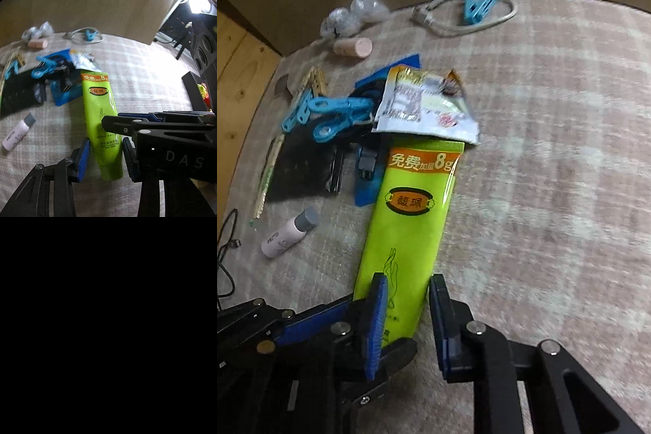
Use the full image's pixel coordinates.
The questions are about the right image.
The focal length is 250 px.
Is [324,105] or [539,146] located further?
[324,105]

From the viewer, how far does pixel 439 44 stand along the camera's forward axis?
16.4cm

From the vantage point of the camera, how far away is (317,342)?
2.58 inches

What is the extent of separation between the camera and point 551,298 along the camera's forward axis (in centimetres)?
10.8

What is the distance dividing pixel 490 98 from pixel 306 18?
0.909 feet

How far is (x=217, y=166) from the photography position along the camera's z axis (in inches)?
10.25

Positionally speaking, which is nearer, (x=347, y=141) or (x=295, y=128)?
(x=347, y=141)

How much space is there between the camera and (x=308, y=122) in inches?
7.61

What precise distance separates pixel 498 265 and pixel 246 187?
0.303 metres

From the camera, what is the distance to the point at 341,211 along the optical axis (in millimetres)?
171

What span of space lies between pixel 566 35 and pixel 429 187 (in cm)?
14.9

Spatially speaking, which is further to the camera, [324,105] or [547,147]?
[324,105]

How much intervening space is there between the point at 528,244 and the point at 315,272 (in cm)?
15.0

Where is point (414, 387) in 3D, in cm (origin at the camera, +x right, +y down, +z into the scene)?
(-0.9, 10.3, 12.6)

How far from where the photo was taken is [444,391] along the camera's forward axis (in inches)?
4.65

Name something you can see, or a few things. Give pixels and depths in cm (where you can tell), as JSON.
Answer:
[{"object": "sachet", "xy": [427, 107], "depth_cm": 13.4}, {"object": "white cable", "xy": [470, 27]}]

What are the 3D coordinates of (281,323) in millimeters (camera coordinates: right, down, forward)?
(-74, 54, 99)

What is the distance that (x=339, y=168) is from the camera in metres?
0.175
